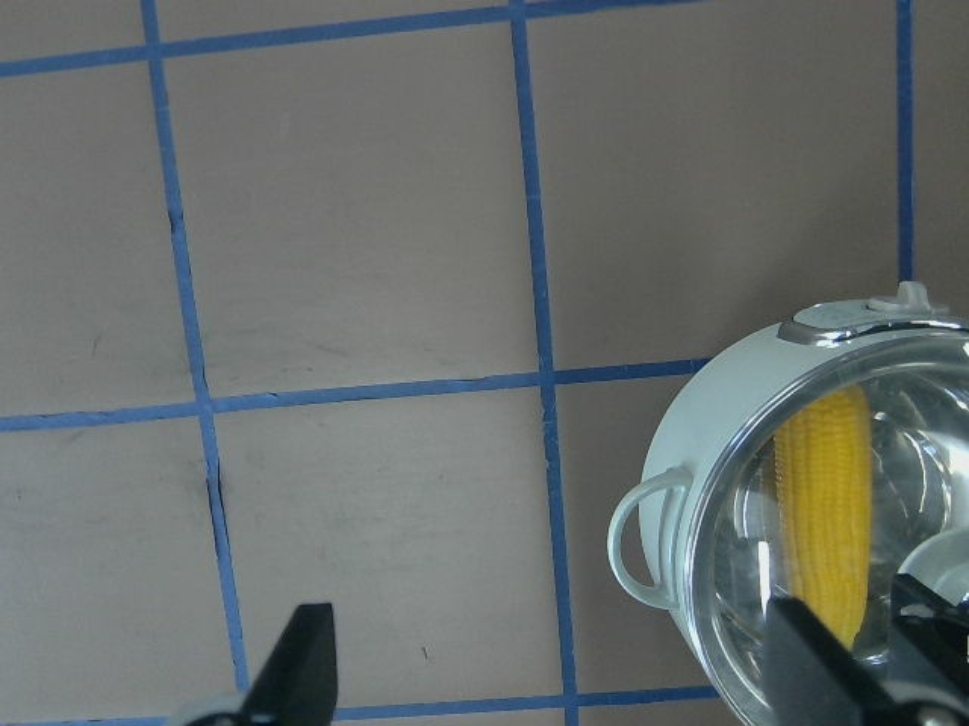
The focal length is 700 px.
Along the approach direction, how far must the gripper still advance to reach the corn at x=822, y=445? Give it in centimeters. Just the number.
22.2
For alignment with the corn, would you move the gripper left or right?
right
